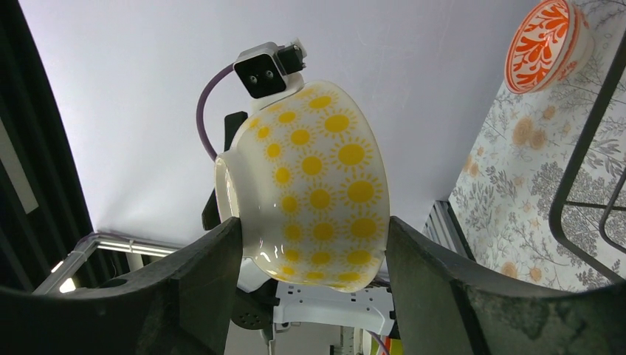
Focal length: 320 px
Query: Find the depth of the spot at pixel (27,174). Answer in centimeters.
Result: 193.3 cm
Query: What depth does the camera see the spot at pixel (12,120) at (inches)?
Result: 69.5 in
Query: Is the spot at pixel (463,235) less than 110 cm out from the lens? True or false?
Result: true
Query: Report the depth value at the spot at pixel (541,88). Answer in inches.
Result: 15.4 in
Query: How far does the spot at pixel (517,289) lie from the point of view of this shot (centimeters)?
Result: 6.1 cm
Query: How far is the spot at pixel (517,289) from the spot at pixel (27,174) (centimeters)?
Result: 260.0 cm
